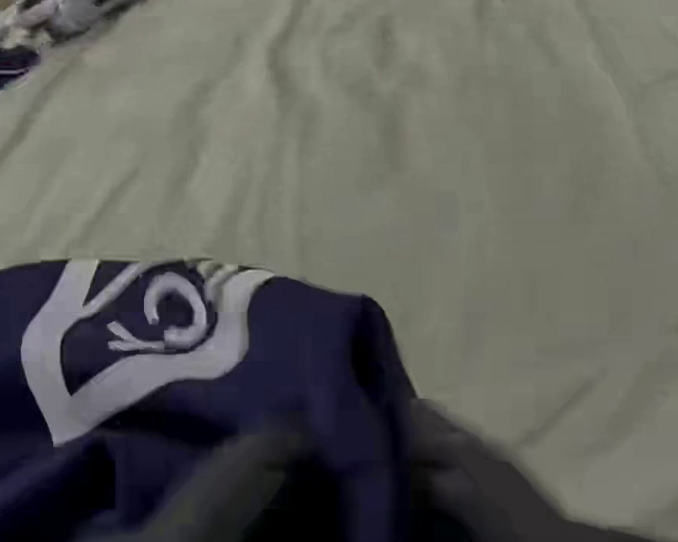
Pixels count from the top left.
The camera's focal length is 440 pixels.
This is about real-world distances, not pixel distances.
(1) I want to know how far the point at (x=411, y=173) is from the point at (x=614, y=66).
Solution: 174 mm
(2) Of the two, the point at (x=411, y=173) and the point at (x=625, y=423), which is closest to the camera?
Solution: the point at (x=625, y=423)
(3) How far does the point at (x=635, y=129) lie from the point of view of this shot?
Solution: 198 mm
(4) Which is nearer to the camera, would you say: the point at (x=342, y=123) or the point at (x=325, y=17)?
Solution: the point at (x=342, y=123)
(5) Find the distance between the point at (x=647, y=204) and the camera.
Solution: 172 mm
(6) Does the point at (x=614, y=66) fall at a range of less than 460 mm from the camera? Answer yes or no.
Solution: yes
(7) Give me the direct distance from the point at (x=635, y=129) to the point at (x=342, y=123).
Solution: 167 mm
